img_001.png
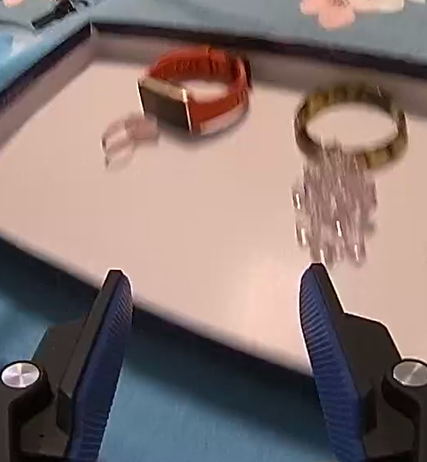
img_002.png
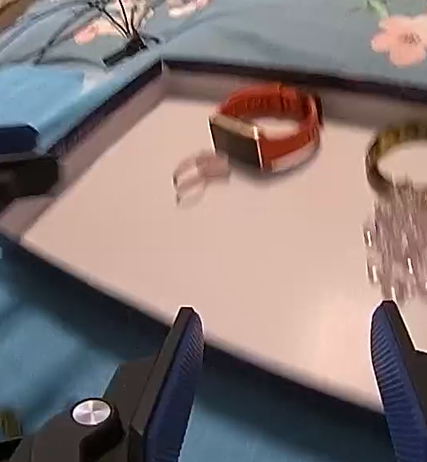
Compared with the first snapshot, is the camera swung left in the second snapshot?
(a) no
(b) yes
(b)

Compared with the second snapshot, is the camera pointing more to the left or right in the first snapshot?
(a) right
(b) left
(a)

